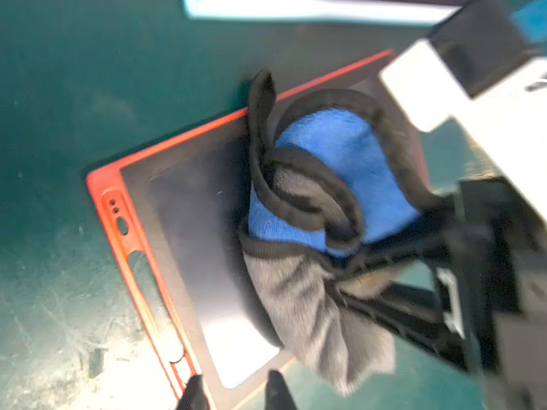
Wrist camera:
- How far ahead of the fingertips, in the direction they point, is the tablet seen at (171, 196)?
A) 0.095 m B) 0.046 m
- A
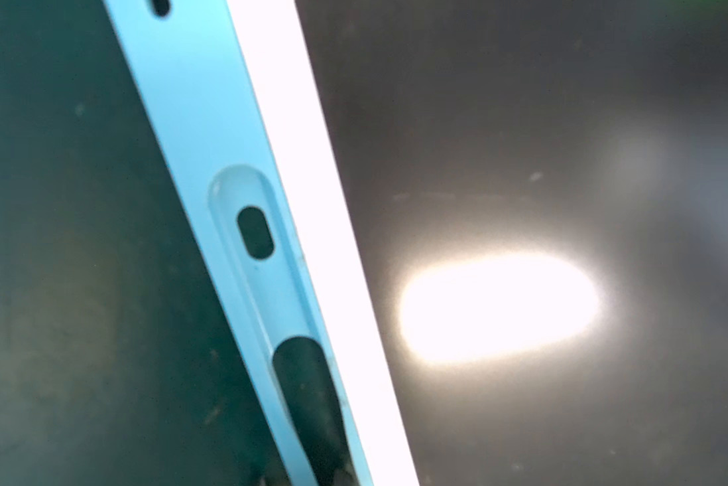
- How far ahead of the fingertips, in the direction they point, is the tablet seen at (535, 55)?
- 0.008 m.
